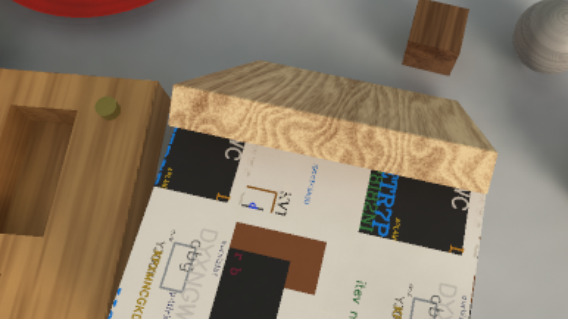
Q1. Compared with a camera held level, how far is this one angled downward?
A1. about 73 degrees

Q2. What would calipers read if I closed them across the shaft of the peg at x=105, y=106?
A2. about 1.1 centimeters

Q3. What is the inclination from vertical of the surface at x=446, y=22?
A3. about 90 degrees

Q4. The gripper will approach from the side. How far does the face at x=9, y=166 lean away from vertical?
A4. about 0 degrees

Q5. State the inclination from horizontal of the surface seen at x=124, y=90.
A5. about 0 degrees

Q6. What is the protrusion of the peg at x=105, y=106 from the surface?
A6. about 0.7 centimeters

